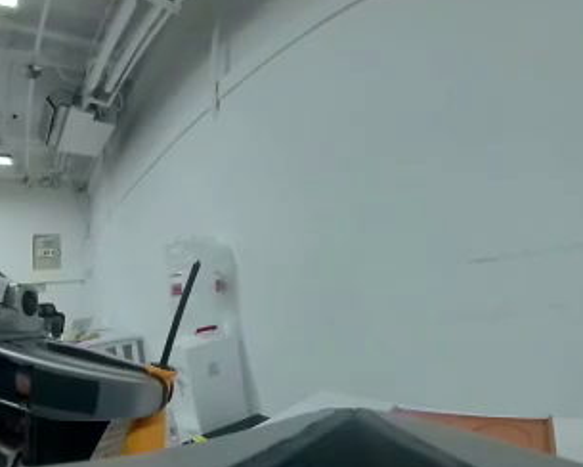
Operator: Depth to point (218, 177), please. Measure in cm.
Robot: 151.1
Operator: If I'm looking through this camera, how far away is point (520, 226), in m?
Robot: 0.564
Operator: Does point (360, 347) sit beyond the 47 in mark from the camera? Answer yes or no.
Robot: no
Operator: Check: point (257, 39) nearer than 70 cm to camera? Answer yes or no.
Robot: no
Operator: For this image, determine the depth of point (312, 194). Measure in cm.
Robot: 105.3
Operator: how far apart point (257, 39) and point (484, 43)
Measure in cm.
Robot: 115.7
